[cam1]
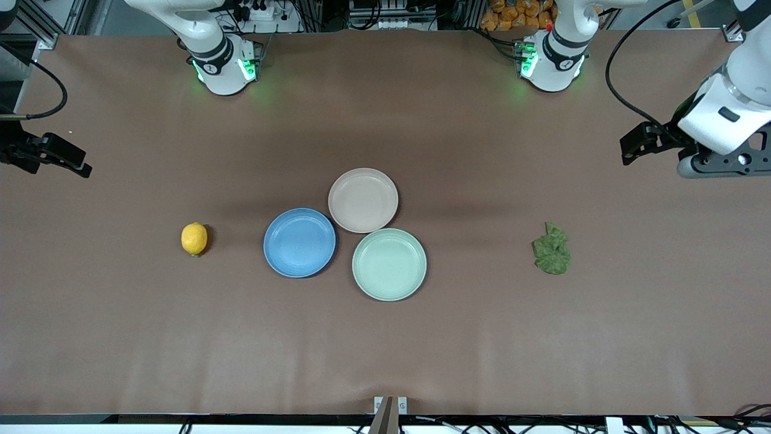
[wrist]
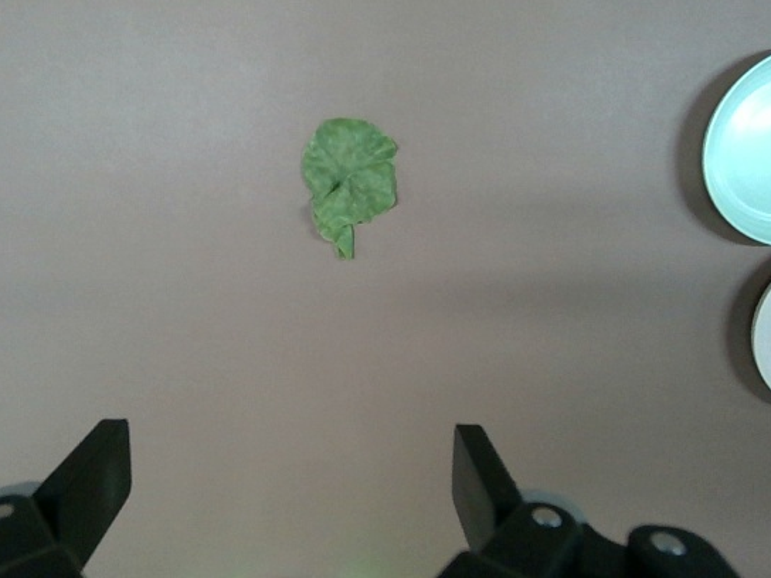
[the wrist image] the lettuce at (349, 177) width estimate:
9.3 cm
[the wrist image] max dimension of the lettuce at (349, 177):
14.9 cm
